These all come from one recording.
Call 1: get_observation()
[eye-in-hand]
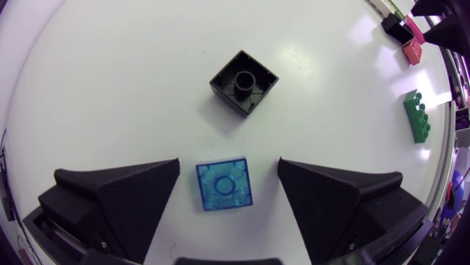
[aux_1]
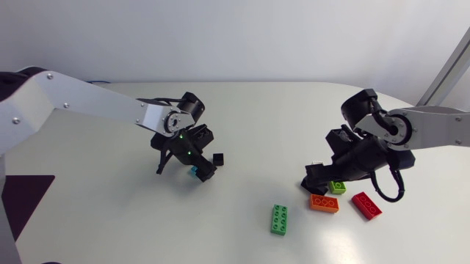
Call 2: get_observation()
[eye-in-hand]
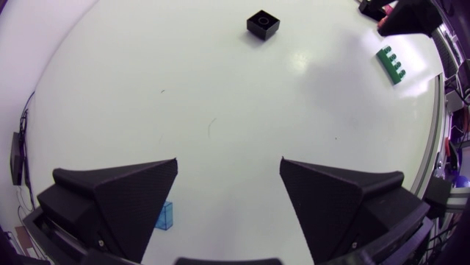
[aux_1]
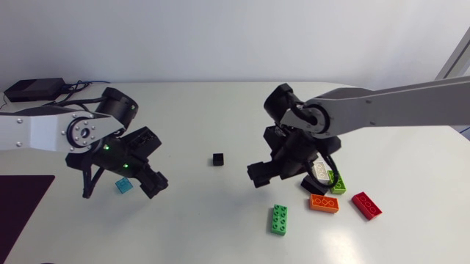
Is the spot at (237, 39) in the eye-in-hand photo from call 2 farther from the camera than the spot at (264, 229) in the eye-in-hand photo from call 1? Yep
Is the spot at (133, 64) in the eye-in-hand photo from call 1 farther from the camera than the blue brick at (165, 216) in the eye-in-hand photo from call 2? Nope
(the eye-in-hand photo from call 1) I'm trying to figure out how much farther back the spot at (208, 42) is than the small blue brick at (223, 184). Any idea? About 3.3 centimeters
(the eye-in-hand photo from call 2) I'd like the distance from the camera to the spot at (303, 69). About 18.6 centimeters
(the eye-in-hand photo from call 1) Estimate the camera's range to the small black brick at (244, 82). About 10.9 centimeters
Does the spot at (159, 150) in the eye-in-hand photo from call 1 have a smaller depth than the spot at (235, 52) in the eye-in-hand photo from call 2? Yep
